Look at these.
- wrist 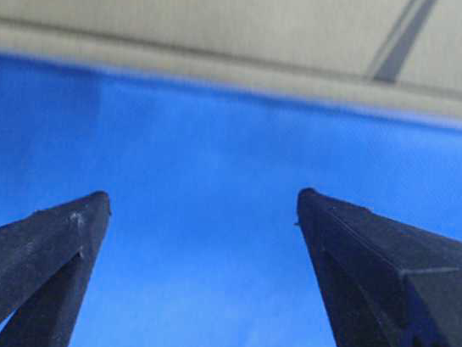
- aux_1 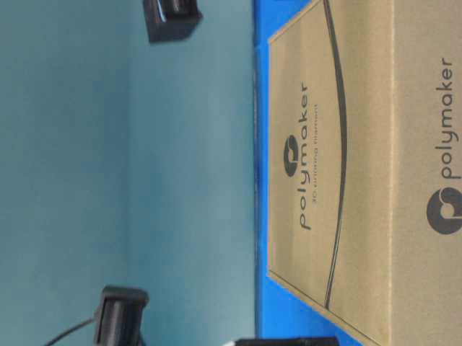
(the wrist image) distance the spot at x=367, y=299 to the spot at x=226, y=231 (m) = 0.087
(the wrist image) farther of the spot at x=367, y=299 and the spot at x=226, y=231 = spot at x=226, y=231
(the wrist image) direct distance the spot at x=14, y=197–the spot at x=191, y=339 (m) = 0.090
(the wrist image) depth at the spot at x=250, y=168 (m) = 0.205
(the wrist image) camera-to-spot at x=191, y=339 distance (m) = 0.217
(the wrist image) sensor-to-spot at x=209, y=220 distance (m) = 0.209
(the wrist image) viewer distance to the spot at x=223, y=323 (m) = 0.217
